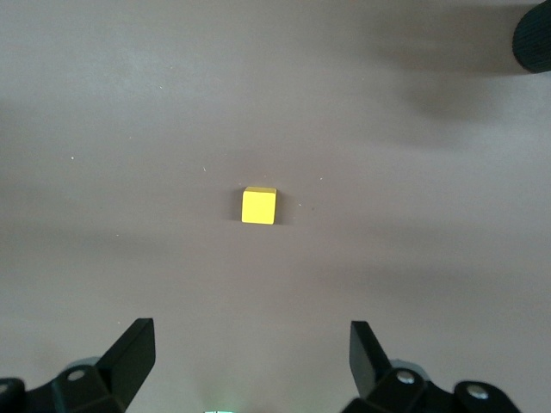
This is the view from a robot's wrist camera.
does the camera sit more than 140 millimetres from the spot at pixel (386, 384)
No

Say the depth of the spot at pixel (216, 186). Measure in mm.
556

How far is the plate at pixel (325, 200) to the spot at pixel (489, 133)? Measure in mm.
Not visible

